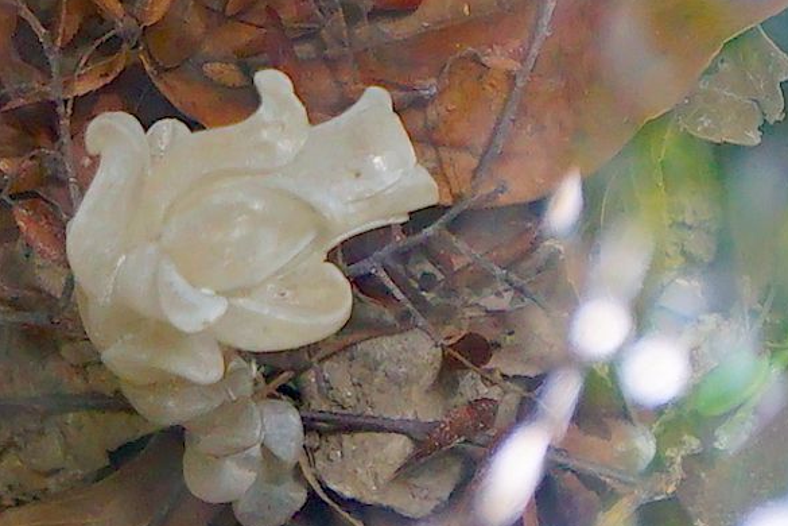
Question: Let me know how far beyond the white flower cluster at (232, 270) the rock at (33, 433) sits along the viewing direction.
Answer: 5.3 cm

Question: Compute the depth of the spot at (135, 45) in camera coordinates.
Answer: 28.1 cm

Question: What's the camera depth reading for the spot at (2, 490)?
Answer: 28.3 cm

